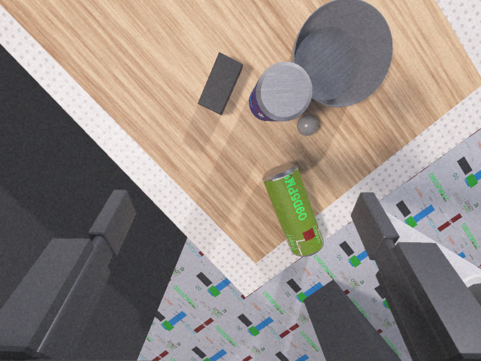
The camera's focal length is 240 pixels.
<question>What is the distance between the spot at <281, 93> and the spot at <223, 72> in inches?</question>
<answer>4.8</answer>
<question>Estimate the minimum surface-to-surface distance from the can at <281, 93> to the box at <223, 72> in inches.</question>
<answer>1.0</answer>
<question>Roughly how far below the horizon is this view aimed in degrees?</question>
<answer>76</answer>
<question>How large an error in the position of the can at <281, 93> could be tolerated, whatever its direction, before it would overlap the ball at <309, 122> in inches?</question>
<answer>0.9</answer>
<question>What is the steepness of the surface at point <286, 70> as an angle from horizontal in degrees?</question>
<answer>0</answer>
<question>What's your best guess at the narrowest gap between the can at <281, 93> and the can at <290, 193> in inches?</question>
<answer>2.6</answer>
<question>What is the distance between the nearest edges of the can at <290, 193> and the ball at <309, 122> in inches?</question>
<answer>1.7</answer>
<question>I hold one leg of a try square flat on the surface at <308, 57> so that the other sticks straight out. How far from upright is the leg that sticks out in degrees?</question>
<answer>0</answer>
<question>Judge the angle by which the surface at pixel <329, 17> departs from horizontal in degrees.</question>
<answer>73</answer>
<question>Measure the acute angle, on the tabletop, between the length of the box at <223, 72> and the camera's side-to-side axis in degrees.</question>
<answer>65</answer>
